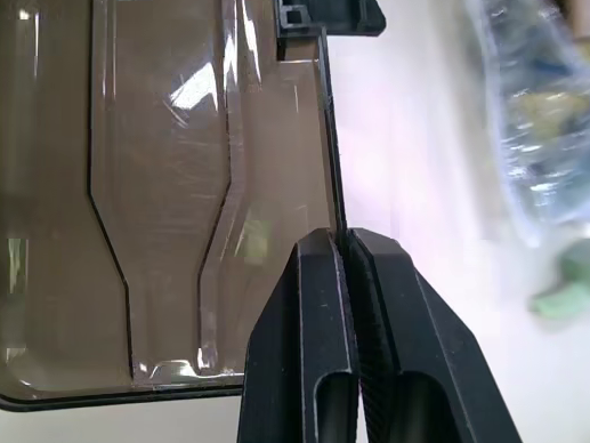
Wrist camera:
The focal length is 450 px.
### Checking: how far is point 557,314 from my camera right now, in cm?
Relative to the camera, point 557,314 sits at a depth of 36.7cm.

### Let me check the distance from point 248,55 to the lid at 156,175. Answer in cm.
The 3D distance between point 248,55 and the lid at 156,175 comes to 4.4cm.

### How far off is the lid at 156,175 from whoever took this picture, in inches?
The lid at 156,175 has a depth from the camera of 4.6in.

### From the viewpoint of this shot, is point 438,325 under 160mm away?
yes

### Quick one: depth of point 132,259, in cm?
Relative to the camera, point 132,259 sits at a depth of 11.3cm.

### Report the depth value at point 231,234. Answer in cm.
From the lens, point 231,234 is about 11.7cm away.

